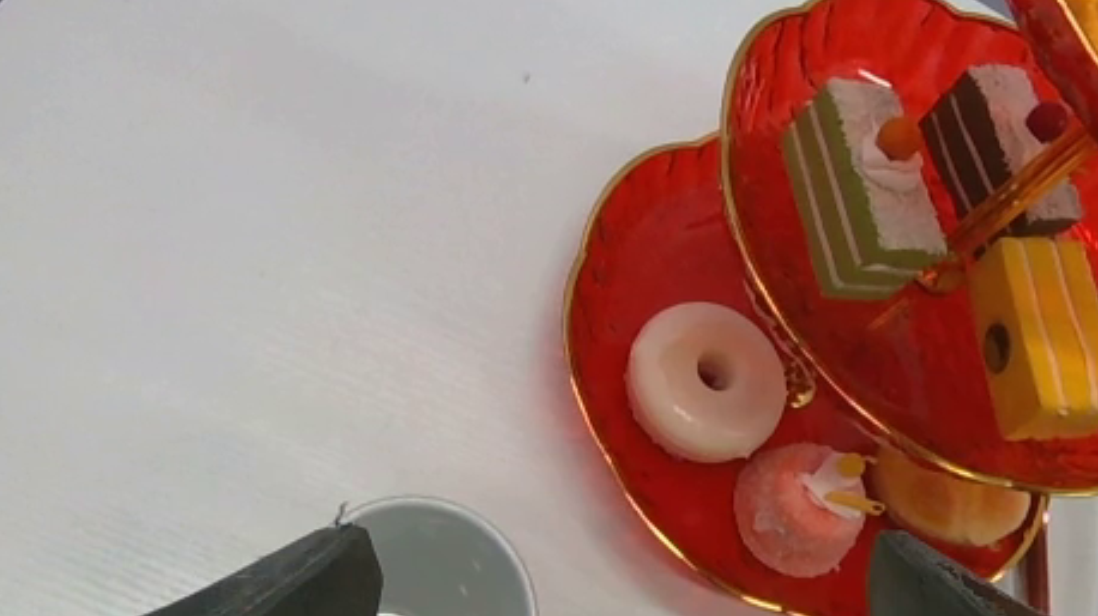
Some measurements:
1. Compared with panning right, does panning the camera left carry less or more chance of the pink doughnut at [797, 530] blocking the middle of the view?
less
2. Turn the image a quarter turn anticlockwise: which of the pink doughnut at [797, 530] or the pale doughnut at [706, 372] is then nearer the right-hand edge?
the pink doughnut
